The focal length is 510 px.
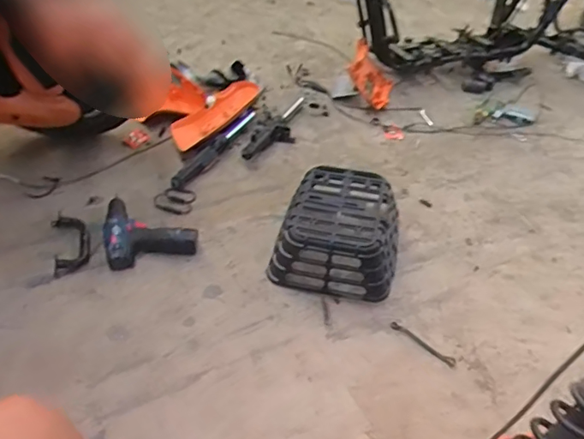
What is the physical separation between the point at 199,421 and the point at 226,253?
34.2cm

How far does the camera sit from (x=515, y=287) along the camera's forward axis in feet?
3.57

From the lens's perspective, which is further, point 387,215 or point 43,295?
point 387,215

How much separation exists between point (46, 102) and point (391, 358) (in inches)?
32.22

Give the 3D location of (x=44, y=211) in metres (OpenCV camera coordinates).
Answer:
(-0.515, -0.017, 1.054)

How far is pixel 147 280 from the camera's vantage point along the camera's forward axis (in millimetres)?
967

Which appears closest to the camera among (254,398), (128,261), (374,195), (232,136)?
(254,398)

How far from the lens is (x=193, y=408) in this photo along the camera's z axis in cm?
82.3

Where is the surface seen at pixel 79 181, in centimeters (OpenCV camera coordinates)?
(-45.7, -8.2, 108.8)

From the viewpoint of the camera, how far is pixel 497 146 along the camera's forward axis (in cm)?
144.7

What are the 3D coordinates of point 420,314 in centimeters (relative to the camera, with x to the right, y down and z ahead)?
(25.7, 18.9, 101.0)

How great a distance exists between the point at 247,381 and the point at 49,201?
58.1cm

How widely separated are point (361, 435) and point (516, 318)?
42.5 centimetres

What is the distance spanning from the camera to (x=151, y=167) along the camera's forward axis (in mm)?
1130

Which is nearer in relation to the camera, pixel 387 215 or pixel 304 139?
pixel 387 215

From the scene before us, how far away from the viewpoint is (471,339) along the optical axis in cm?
98.5

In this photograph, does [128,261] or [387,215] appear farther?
[387,215]

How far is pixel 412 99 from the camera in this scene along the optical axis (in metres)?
1.55

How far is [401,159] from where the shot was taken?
1.36 metres

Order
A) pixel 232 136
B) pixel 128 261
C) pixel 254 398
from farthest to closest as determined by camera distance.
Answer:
pixel 232 136 > pixel 128 261 > pixel 254 398

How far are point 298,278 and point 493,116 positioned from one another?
90.9 cm

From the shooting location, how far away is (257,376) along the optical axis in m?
0.87

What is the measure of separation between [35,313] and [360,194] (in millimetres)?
666
